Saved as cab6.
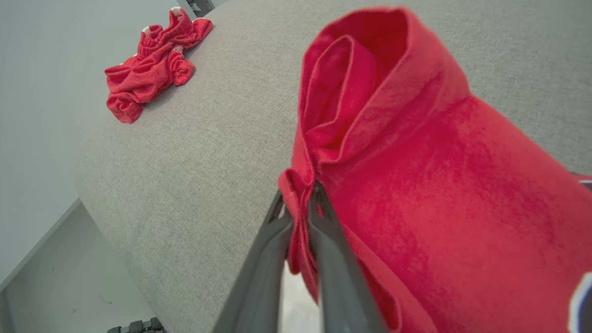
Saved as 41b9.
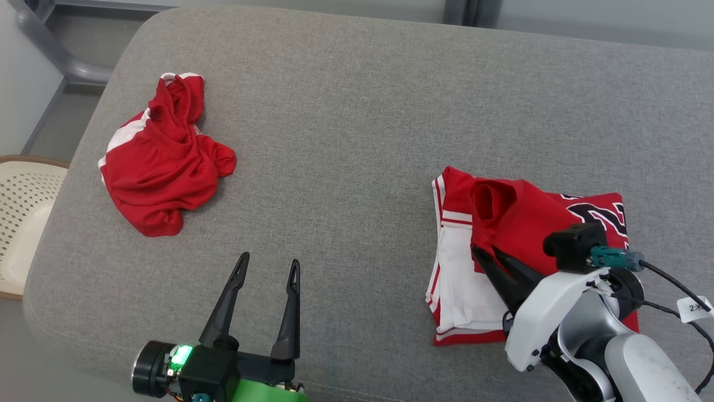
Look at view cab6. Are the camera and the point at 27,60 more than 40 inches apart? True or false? false
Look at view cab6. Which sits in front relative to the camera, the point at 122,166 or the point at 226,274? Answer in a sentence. The closer one is the point at 226,274.
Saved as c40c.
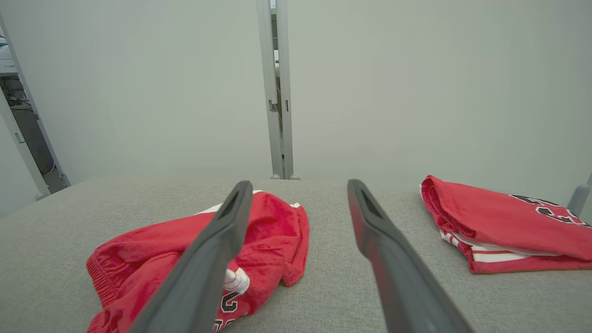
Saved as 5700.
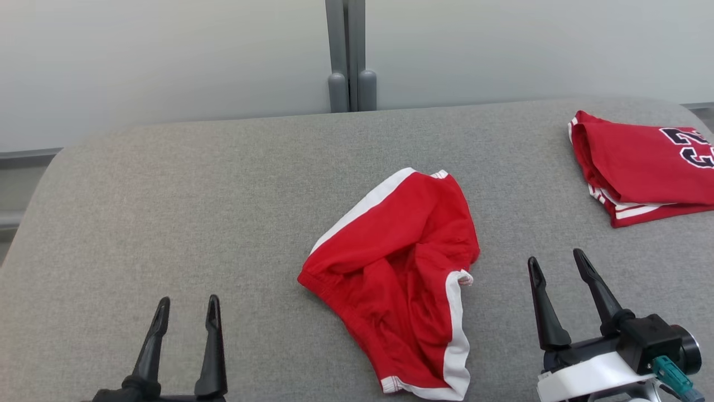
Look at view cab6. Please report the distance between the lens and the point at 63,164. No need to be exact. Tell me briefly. About 30 inches.
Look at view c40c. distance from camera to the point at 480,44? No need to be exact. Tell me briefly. Close to 25 inches.
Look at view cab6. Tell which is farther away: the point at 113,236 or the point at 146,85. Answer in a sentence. The more distant is the point at 146,85.
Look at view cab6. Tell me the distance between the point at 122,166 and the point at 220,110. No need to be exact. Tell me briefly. roughly 6 inches
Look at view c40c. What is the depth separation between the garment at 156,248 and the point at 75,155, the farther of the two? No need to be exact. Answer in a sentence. The point at 75,155 is 29 inches farther back.
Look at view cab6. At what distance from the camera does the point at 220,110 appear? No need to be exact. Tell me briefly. Looks like 11 inches.
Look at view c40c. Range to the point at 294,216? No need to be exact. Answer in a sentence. The depth is 13 inches.
